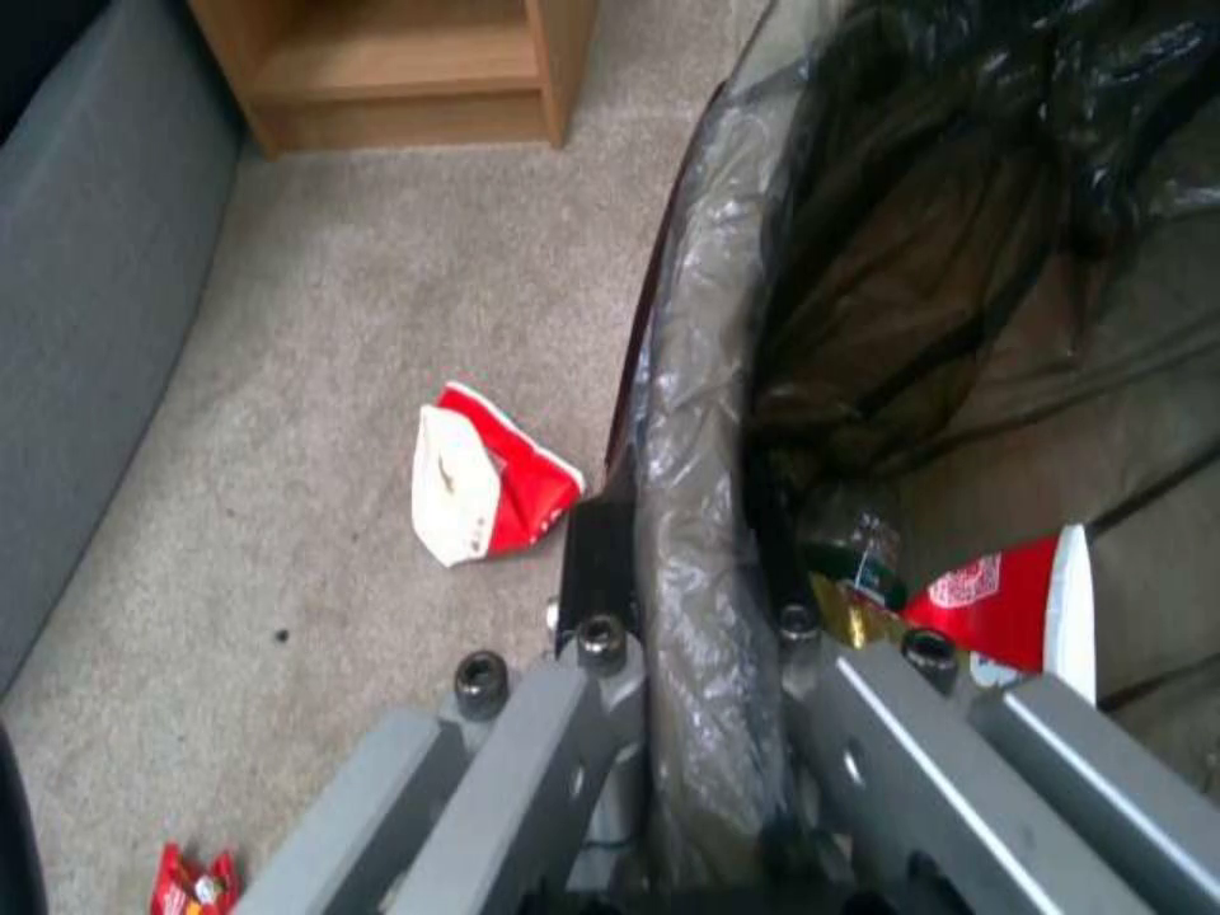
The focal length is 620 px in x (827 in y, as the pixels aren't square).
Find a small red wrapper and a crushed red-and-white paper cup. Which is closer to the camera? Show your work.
Small red wrapper: at (217, 881), depth ~ 41.7 cm
Crushed red-and-white paper cup: at (489, 491), depth ~ 49.6 cm
Compare the depths: 41.7 < 49.6
Closer to the camera: small red wrapper
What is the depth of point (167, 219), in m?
0.629
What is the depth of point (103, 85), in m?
0.563
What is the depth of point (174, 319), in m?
0.637
